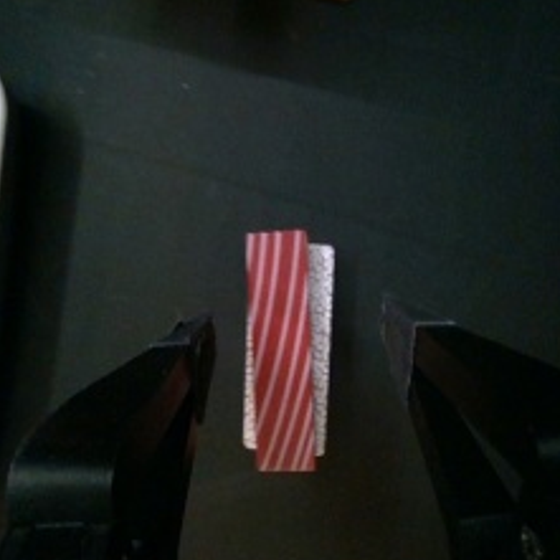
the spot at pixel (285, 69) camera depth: 18.9 centimeters.
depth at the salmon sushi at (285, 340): 16.3 centimeters.
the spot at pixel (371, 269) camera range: 18.6 centimeters.
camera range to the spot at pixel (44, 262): 20.8 centimeters.
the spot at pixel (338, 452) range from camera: 19.1 centimeters.
